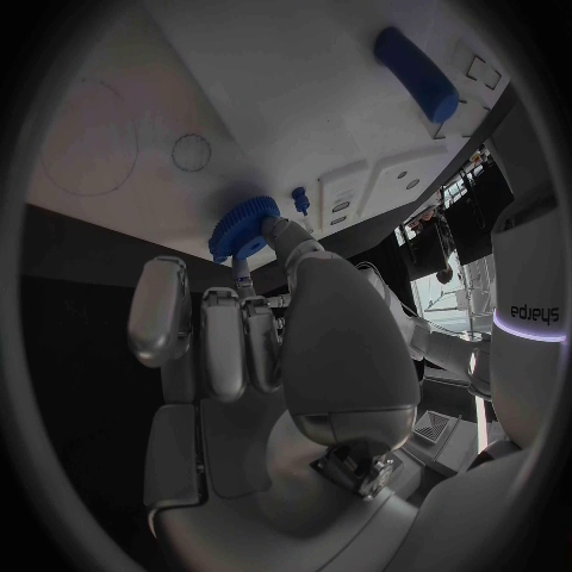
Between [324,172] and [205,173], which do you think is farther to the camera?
[324,172]

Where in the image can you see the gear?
[241, 228]

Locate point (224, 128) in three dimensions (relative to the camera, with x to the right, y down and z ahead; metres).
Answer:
(-0.031, -0.067, 0.066)

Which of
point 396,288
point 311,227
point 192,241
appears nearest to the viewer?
point 192,241

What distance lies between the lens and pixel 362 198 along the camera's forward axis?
18.9 cm

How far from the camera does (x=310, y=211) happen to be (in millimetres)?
185

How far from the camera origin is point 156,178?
71 mm

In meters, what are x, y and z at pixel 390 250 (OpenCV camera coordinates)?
(1.052, -0.267, 1.338)

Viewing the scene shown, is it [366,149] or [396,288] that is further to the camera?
[396,288]

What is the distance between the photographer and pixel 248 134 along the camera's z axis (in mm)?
70

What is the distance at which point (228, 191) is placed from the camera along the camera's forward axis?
111 mm

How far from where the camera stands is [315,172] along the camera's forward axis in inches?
4.92

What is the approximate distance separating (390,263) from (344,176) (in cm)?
154.8

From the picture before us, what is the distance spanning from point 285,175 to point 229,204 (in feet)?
0.165

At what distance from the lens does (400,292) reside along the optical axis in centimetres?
127.0

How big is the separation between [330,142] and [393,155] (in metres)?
0.086

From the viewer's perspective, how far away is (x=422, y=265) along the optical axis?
1.164 metres

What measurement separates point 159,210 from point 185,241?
50 mm
